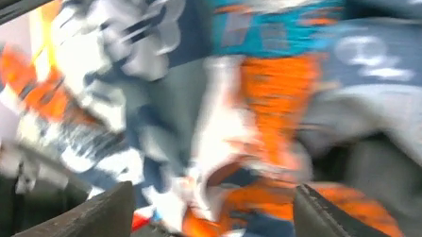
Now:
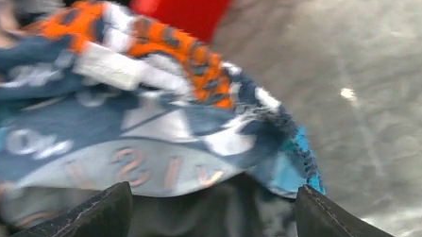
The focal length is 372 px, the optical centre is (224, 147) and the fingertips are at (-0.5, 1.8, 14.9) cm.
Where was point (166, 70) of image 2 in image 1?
out of view
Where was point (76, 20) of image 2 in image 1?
out of view
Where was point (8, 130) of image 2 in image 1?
[347, 32]
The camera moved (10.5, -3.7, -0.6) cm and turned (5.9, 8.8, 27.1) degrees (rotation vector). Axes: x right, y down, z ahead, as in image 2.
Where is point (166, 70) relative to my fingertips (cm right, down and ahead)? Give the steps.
Same point in image 1: out of view, so can't triangulate
Depth by eye ~ 16.4 cm
Right of the camera = (x - centre x) * depth / focal length = (166 - 224) * 16.4 / 372 = -2.6 cm
Down from the camera = (y - centre y) * depth / focal length = (70 - 147) * 16.4 / 372 = -3.4 cm
Offset = (right, down, depth) - fingertips = (-2.6, -3.4, 16.4) - (-0.5, 1.8, 14.9) = (-2.1, -5.2, 1.5) cm
Is that point where the fingertips would close? no
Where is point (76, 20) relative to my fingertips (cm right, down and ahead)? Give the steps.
Same point in image 1: out of view, so can't triangulate
Depth by eye ~ 16.0 cm
Right of the camera = (x - centre x) * depth / focal length = (76 - 224) * 16.0 / 372 = -6.4 cm
Down from the camera = (y - centre y) * depth / focal length = (20 - 147) * 16.0 / 372 = -5.5 cm
Offset = (right, down, depth) - fingertips = (-6.4, -5.5, 16.0) - (-0.5, 1.8, 14.9) = (-5.9, -7.3, 1.1) cm
Is that point where the fingertips would close? no
